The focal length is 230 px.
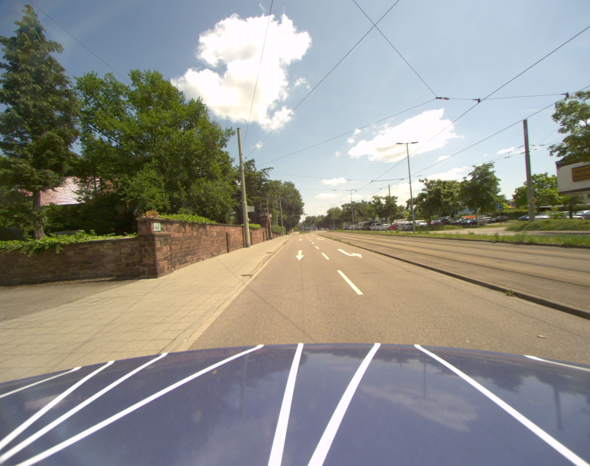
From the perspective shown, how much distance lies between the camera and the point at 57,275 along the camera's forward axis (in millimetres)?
8340

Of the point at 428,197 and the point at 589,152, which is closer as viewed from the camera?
the point at 589,152

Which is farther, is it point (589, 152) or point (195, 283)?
point (589, 152)

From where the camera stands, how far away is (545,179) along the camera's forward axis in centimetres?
4151

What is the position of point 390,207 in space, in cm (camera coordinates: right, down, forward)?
(2356, -624, 5473)

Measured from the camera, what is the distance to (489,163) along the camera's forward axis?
33813 millimetres

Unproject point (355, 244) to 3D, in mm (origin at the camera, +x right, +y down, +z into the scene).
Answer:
(5194, 976, 19032)

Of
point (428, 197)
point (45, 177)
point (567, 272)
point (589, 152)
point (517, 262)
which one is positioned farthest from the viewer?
point (428, 197)

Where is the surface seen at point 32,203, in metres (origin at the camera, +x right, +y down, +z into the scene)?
(-10.90, -1.24, 9.76)

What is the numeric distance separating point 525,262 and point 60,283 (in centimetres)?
1617

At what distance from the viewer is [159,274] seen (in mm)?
8045

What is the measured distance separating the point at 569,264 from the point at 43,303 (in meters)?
14.9

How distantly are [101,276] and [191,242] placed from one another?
3.45 m

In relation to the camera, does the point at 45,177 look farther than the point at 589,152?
No

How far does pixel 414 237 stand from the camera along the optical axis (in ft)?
72.1

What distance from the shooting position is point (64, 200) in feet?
107

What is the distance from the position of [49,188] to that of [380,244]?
1885 cm

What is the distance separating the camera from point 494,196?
33.6 metres

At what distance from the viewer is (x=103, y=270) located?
27.0 ft

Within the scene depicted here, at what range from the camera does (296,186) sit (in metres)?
76.6

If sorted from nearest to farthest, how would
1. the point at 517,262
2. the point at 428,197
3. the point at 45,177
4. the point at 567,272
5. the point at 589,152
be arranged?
the point at 567,272 < the point at 517,262 < the point at 45,177 < the point at 589,152 < the point at 428,197

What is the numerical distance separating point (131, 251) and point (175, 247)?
4.82ft

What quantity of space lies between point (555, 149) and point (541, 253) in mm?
15581
